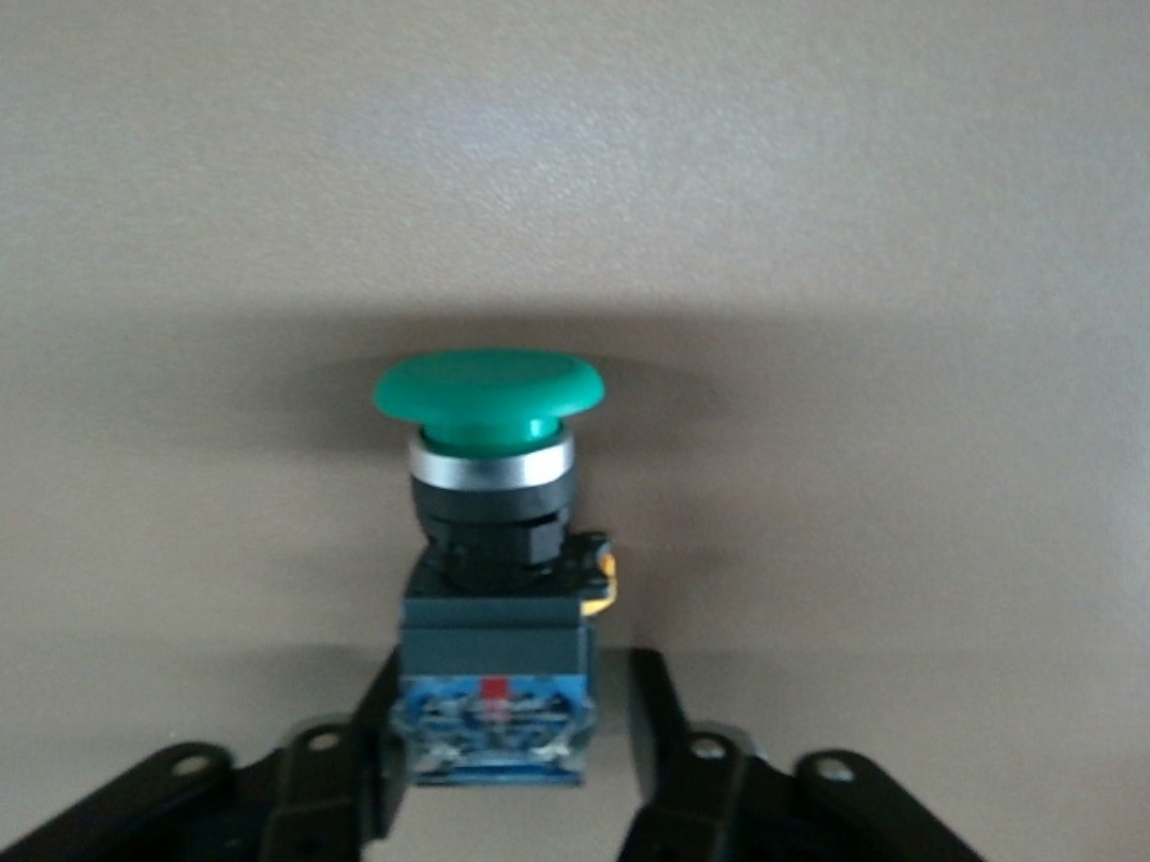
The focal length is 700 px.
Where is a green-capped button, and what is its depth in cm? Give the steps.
Position in the image: (493, 403)
Opposite edges: (376, 403), (597, 403)
Size in pixels = 597 - 376 = 221 px
Actual size ≈ 3.7 cm
Distance = focal length × actual size / size in pixels = 700 × 3.7 / 221 = 11.7 cm
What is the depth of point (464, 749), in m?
0.121
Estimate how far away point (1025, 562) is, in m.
0.145
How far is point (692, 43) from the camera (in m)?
0.123
